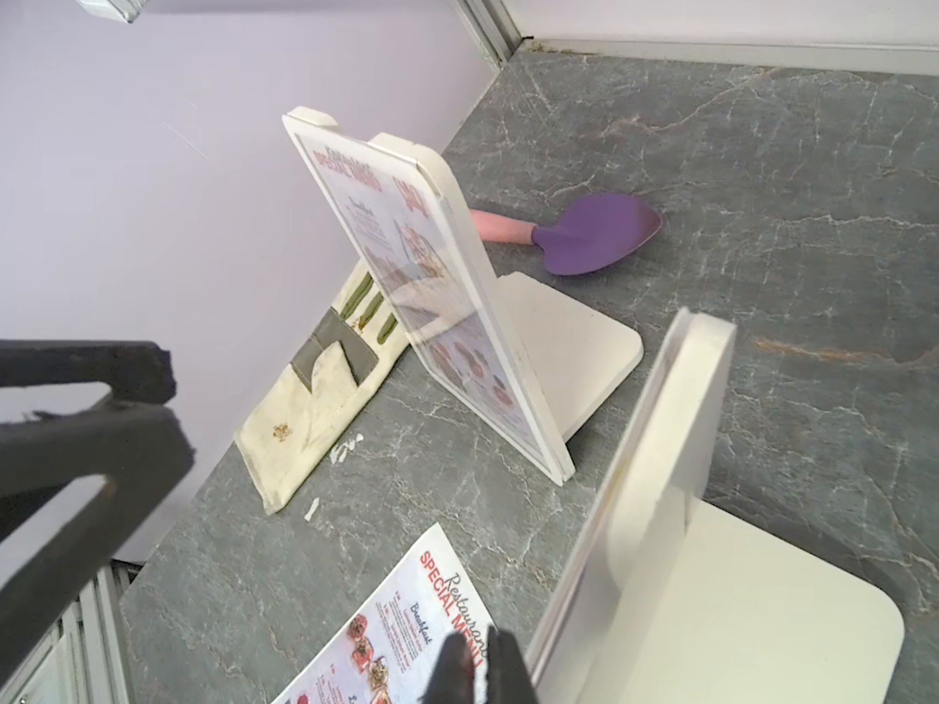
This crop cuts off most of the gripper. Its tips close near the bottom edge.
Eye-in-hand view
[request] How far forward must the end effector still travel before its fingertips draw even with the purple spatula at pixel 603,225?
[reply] 35.7 centimetres.
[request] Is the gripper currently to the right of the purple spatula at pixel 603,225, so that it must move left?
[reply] no
